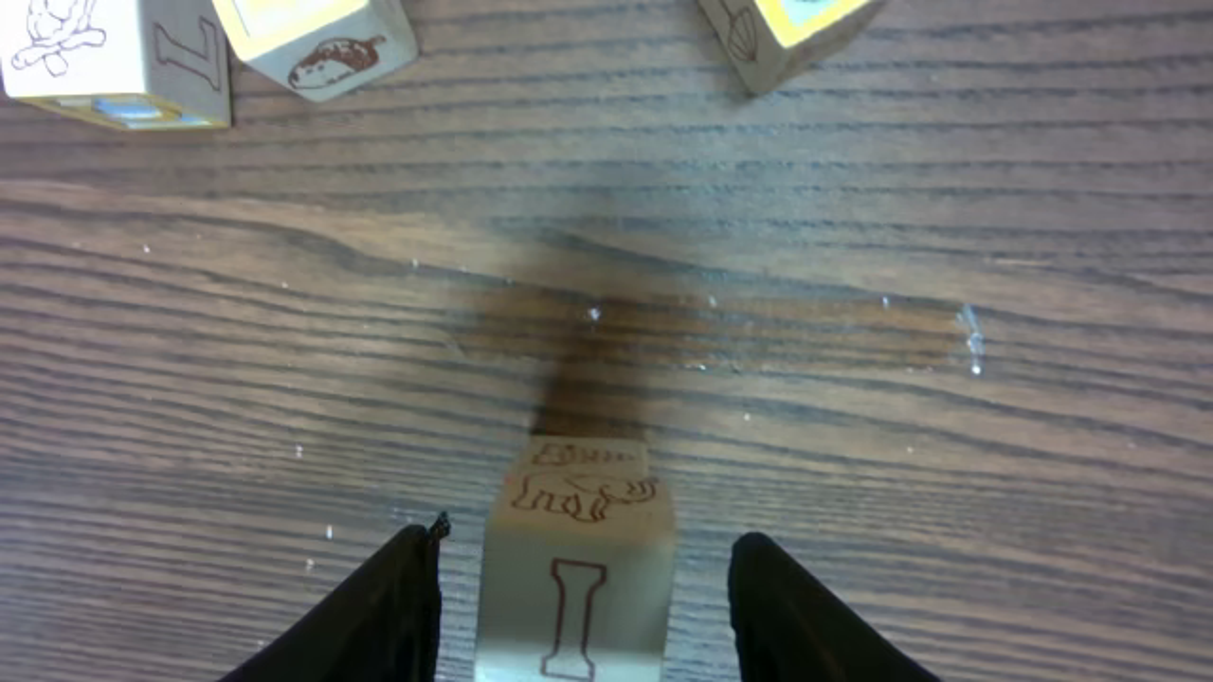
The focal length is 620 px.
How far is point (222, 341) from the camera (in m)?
0.16
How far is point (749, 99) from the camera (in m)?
0.15
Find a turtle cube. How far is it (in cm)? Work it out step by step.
Pixel: (579, 533)
Edges: (484, 557), (673, 566)
Size in the image = √((673 − 484)² + (566 − 557)²) = 189 px
Actual size ≈ 2.8 cm
Depth = focal length × actual size ÷ size in the image = 620 × 2.8 ÷ 189 = 9.2 cm
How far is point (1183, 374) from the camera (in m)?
0.15
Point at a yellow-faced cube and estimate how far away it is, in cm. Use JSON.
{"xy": [781, 35], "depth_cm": 11.6}
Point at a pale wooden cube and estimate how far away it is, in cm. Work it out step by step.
Pixel: (323, 46)
Edges: (235, 51), (416, 51)
Size in the image = 416 − 235 = 181 px
Actual size ≈ 3.9 cm
Depth = focal length × actual size ÷ size in the image = 620 × 3.9 ÷ 181 = 13.4 cm
